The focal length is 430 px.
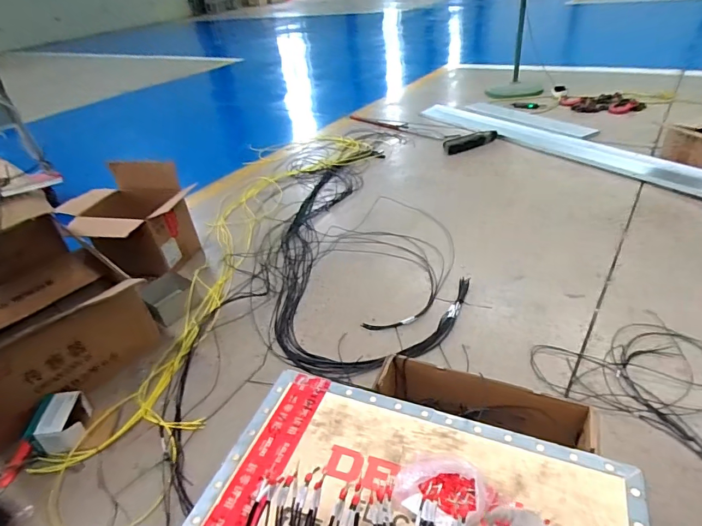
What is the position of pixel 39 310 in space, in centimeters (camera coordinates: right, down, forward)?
(-89.8, 13.8, 122.9)

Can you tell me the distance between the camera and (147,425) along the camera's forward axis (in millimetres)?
1096

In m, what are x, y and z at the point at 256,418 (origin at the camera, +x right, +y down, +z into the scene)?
(-0.141, 0.233, 0.640)

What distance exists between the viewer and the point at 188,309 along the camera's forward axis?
4.740ft

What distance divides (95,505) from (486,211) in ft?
5.762

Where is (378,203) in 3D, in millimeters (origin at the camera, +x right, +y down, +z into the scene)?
(117, -255, 1816)

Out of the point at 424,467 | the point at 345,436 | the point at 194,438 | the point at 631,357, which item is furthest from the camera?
the point at 631,357

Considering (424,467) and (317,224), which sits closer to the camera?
(424,467)

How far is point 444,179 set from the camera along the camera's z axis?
2312 mm

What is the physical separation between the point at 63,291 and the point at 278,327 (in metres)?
0.651

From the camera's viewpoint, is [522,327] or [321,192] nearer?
[522,327]

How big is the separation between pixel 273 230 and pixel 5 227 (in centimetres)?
98.3

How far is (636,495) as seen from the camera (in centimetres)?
50.2

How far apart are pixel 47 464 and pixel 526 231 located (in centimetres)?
175.1

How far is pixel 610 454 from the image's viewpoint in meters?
0.946

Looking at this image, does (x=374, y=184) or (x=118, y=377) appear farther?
(x=374, y=184)

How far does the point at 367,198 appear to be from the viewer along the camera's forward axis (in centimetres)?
217.7

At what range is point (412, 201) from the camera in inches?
83.24

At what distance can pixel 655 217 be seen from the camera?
1726 mm

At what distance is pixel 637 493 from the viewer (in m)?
0.502

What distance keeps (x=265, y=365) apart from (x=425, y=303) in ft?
1.820

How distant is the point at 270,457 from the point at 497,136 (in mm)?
2485

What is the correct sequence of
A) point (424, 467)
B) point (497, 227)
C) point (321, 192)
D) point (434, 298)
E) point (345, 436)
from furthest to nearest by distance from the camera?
point (321, 192) > point (497, 227) > point (434, 298) > point (345, 436) > point (424, 467)
